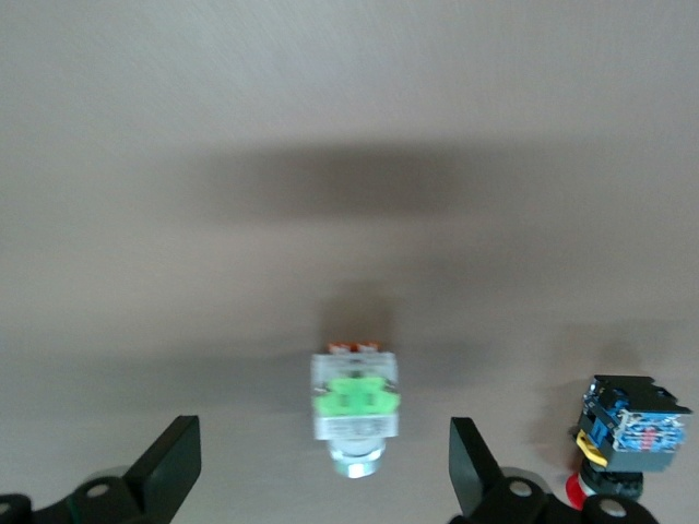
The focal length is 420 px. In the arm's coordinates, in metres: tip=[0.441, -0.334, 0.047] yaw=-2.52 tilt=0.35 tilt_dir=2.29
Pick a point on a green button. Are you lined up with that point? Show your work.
Green button: at (355, 406)
Where the gripper would land: (328, 341)
Offset right in the image ≈ 0.012 m
Offset up in the image ≈ -0.016 m
Image right, in the arm's axes = (cos(yaw), sin(yaw)) = (cos(-2.52), sin(-2.52)) = (-0.813, -0.582)
Image up, in the arm's axes = (-sin(yaw), cos(yaw)) = (0.582, -0.813)
Move = offset right × image right + offset up × image up = 0.012 × (-0.813, -0.582) + (-0.016) × (0.582, -0.813) = (-0.019, 0.006) m
New position = tip + move = (0.441, -0.334) + (-0.019, 0.006) = (0.422, -0.328) m
Length of the move = √((-0.019)² + 0.006²) = 0.01992 m
Lined up (within 0.02 m)? 0.01992 < 0.02, so yes
